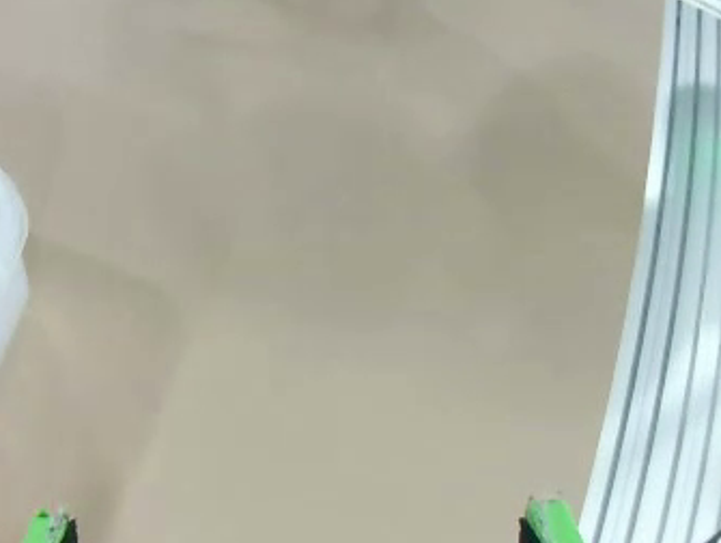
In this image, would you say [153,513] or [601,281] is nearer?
[153,513]

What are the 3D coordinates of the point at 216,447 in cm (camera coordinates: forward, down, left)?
(46.0, 10.6, 8.7)

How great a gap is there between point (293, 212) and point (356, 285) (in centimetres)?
6.8

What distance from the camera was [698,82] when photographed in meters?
0.858

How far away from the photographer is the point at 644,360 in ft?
2.282

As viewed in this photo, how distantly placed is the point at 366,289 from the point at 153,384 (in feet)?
0.501

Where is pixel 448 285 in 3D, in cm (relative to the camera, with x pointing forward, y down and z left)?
(53.1, 0.9, -6.0)

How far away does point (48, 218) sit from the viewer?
506 mm

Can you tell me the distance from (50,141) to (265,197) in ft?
0.540

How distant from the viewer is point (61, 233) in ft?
1.650

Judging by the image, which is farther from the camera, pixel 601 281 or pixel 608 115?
pixel 608 115

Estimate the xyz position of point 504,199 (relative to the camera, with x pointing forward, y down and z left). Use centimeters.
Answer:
(56.8, -5.3, -10.6)

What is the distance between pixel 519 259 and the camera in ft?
1.798

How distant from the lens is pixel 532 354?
0.519 metres

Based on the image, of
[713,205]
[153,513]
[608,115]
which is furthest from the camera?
[713,205]

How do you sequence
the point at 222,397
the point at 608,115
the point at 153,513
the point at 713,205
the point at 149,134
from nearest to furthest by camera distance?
the point at 153,513 < the point at 222,397 < the point at 149,134 < the point at 608,115 < the point at 713,205

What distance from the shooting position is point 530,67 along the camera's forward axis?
2.056 ft

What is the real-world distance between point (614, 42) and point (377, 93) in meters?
0.237

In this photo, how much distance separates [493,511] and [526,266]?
175 mm

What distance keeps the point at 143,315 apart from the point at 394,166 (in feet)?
0.684

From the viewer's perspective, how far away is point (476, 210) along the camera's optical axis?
559 mm

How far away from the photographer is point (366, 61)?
60.2 centimetres

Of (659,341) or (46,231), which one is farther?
(659,341)
